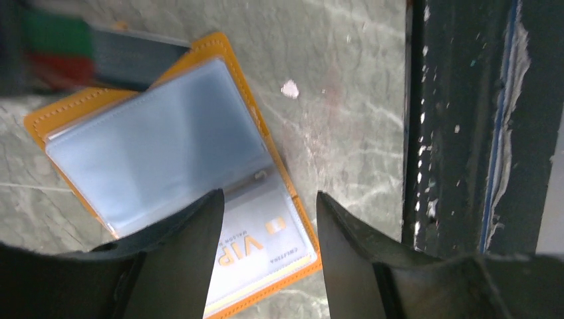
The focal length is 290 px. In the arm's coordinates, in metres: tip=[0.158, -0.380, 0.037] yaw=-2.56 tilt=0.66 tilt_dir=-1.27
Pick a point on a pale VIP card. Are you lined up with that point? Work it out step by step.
Pale VIP card: at (265, 249)
Going straight down, the gripper lands at: (264, 185)
Offset right in the image ≈ 0.001 m
Offset up in the image ≈ -0.041 m
Image right, in the arm's axes = (cos(yaw), sin(yaw)) = (cos(-2.56), sin(-2.56)) = (-0.836, -0.549)
Image up, in the arm's axes = (-sin(yaw), cos(yaw)) = (0.549, -0.836)
Move = offset right · image right + offset up · image up = 0.001 · (-0.836, -0.549) + (-0.041) · (0.549, -0.836) = (-0.023, 0.034) m
Target = tip + move = (0.158, -0.380) + (-0.023, 0.034) = (0.135, -0.346) m
Distance to move = √((-0.023)² + 0.034²) = 0.041 m
Lined up (within 0.02 m)? 0.041 ≥ 0.02, so no
